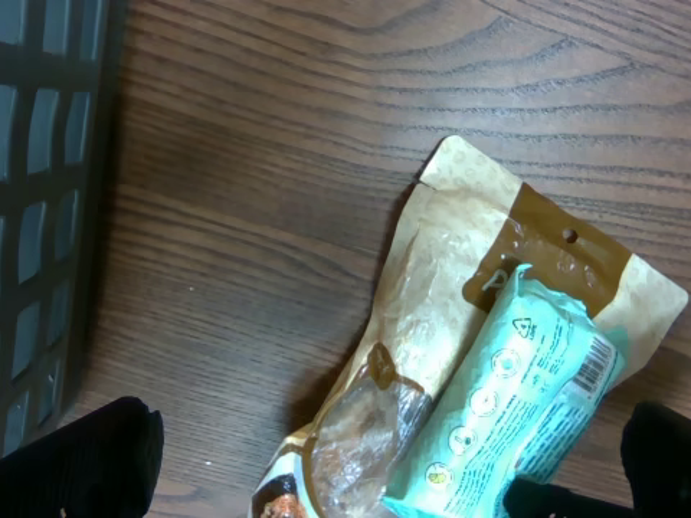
Okay, how far behind pixel (683, 194) does pixel (599, 410) sit?
A: 1.3 inches B: 2.3 inches
-> A: 1.3 inches
How far away does pixel (462, 420) sit from the point where this was shot?
A: 66.6 inches B: 33.1 inches C: 16.5 inches D: 8.2 inches
-> D: 8.2 inches
What's the 3D distance pixel (462, 420) to pixel (588, 229)?
A: 4.2 inches B: 7.4 inches C: 2.4 inches
-> A: 4.2 inches
Guess how far pixel (367, 350) is from the lens.
A: 4.7 inches B: 9.3 inches C: 18.4 inches D: 36.6 inches
-> B: 9.3 inches
How long would a straight line from pixel (579, 179) to pixel (599, 410) be?
A: 19.4 inches B: 12.5 inches C: 8.0 inches D: 5.2 inches
-> D: 5.2 inches
Need depth of pixel (127, 137) from the camera.
A: 31.4 inches B: 8.8 inches C: 4.6 inches D: 16.6 inches
-> B: 8.8 inches
